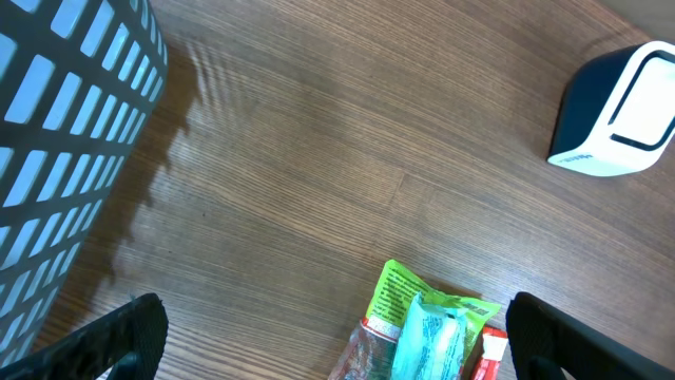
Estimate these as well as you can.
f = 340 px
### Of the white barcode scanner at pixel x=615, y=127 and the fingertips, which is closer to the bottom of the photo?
The fingertips are nearer the bottom of the photo than the white barcode scanner at pixel x=615, y=127.

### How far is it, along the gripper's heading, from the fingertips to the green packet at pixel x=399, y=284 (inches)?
The green packet at pixel x=399, y=284 is 7.5 in ahead.

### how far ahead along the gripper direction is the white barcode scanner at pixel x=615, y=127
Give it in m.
Around 0.247 m to go.

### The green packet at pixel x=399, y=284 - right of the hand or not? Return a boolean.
true

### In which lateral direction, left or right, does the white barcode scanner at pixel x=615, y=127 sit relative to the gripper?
The white barcode scanner at pixel x=615, y=127? right.

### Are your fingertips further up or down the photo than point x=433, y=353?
In the photo, the fingertips appear further up.

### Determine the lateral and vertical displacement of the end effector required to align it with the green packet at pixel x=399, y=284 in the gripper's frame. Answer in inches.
The gripper should go 2.3 in right and 6.2 in down.

